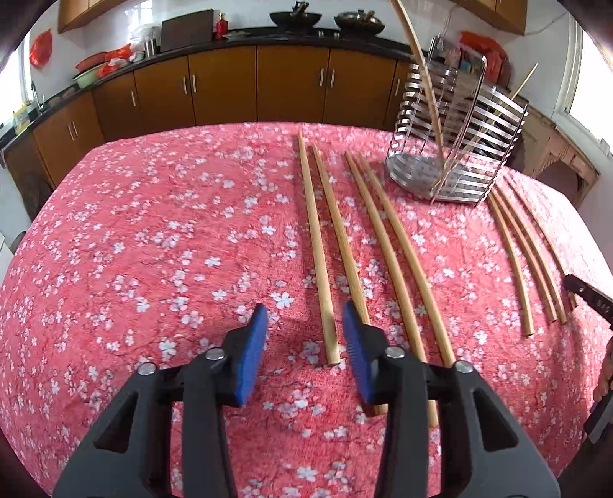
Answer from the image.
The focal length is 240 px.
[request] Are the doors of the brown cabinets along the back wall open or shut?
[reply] The cabinet doors are shut.
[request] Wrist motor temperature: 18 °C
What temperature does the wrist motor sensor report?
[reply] 18 °C
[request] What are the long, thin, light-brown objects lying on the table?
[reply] They are wooden sticks.
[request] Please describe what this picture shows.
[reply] A black gripper with blue-tipped fingers is positioned over a table with a red floral covering, on which wooden sticks and a metal holder rest, with kitchen cabinets in the background.
[request] Camera-wise, the spot at x=245, y=339 or the red floral tablecloth seen at x=153, y=238, which is closer? Answer in JSON.
[reply] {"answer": "spot at x=245, y=339"}
